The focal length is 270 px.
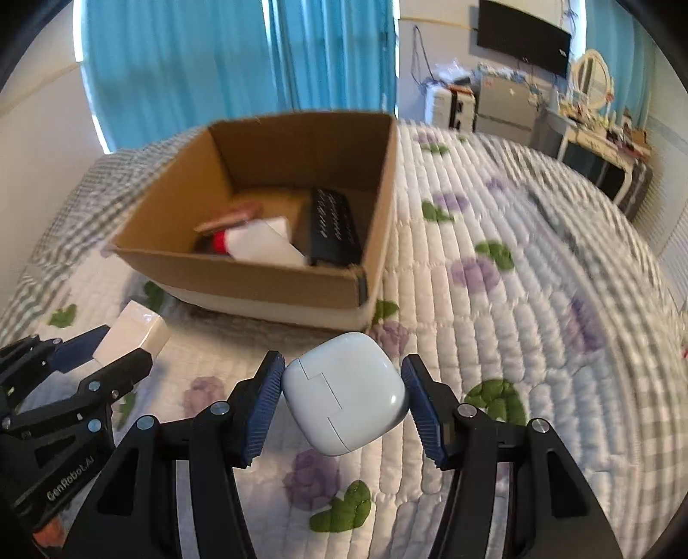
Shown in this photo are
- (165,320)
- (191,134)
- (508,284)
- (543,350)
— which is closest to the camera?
(543,350)

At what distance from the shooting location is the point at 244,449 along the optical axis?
0.060 meters

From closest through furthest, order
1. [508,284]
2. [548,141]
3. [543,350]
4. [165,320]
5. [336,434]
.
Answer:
[336,434] < [543,350] < [508,284] < [165,320] < [548,141]

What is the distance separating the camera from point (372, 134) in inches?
9.23

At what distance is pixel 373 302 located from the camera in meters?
0.190

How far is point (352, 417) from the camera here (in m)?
0.089

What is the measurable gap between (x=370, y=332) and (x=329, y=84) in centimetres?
219.9

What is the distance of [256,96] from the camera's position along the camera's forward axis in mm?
1426

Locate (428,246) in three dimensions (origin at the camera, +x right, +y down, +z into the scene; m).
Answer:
(0.083, -0.042, 0.248)

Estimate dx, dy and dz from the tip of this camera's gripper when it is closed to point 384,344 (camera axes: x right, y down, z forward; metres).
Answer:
(0.031, 0.007, 0.077)

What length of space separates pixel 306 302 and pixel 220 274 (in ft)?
0.191

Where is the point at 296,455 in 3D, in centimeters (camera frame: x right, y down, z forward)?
(-3.4, 11.9, 16.1)

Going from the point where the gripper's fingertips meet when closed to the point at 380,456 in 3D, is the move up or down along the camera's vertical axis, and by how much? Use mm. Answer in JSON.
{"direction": "down", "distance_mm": 77}

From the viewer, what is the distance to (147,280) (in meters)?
0.251

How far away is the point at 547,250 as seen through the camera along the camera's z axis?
0.186 m

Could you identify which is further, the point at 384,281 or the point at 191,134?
the point at 191,134

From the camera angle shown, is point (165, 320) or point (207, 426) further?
point (165, 320)

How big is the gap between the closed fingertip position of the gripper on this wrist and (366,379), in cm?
3.2

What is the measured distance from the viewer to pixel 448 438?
2.52 inches

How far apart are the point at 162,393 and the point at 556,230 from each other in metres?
0.419

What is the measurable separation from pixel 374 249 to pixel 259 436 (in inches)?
4.50

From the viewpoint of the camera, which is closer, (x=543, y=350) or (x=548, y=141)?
(x=543, y=350)

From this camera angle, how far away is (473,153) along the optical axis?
347 mm

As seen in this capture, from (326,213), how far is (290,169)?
112mm

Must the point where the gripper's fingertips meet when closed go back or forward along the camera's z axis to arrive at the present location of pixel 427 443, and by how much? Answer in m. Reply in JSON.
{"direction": "back", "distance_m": 0.056}

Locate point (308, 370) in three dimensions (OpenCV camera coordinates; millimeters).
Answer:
(-14, 33, 103)
